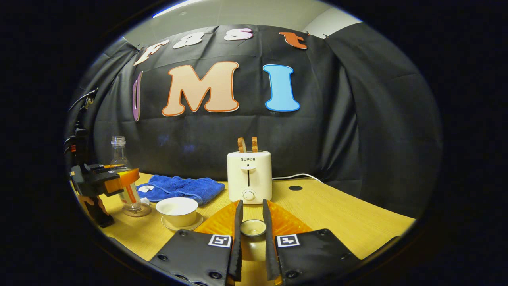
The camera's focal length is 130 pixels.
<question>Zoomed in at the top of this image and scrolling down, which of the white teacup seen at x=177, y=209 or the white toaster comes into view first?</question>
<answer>the white toaster</answer>
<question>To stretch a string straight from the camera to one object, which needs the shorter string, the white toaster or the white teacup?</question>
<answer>the white teacup</answer>
